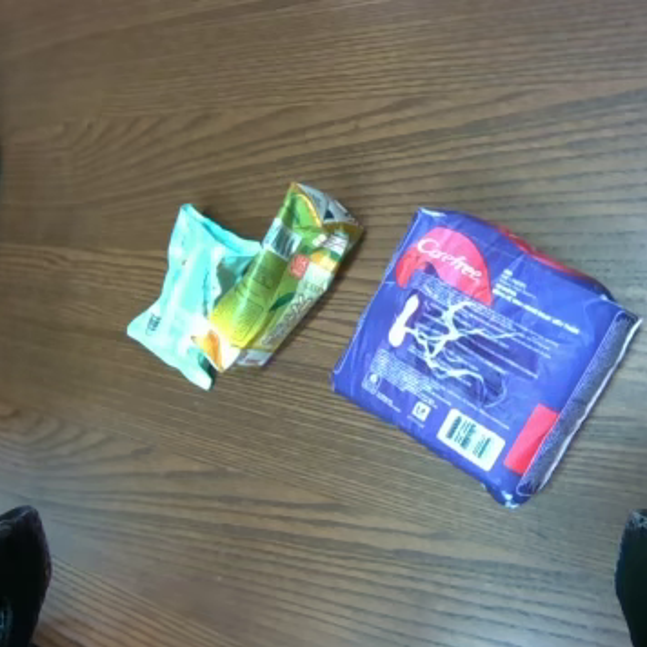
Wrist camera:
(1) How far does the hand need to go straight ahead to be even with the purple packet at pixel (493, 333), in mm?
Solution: 209
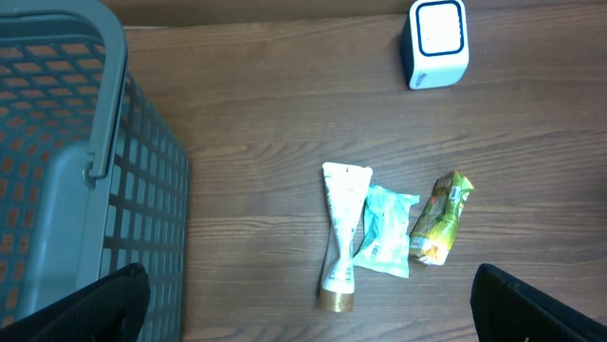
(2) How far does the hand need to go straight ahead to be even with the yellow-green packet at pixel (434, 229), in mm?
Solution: 275
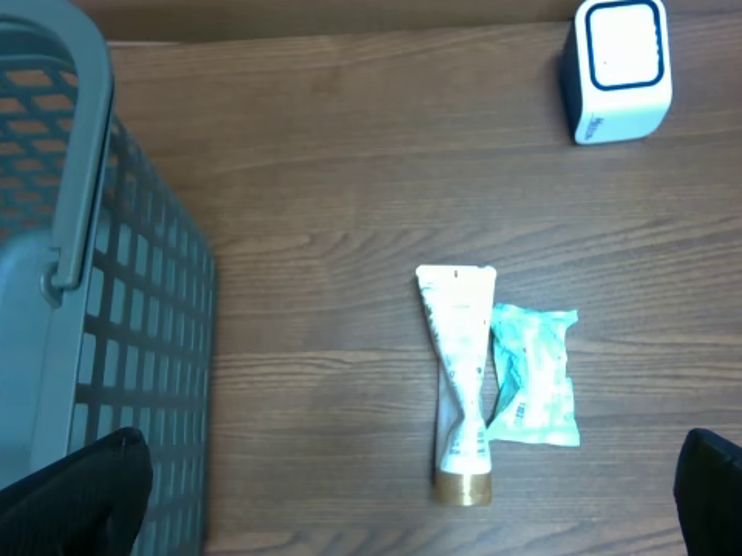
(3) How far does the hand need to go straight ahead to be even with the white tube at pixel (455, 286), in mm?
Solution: 350
